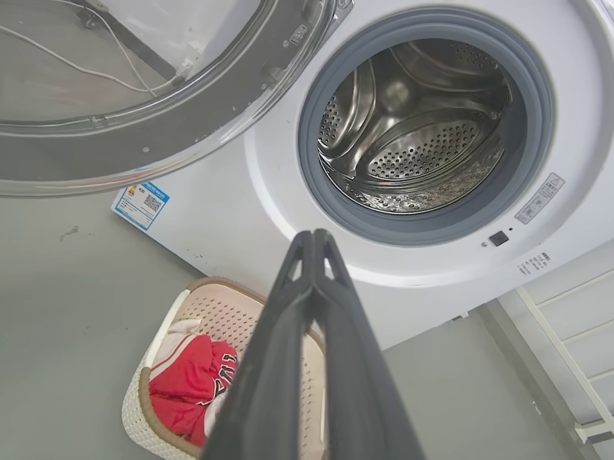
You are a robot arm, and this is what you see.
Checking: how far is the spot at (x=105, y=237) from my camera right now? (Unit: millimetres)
586

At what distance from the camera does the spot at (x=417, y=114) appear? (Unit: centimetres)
76.6

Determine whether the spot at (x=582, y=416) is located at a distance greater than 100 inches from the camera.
No

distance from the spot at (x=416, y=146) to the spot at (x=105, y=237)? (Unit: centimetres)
73.4

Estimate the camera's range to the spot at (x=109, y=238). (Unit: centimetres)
58.9

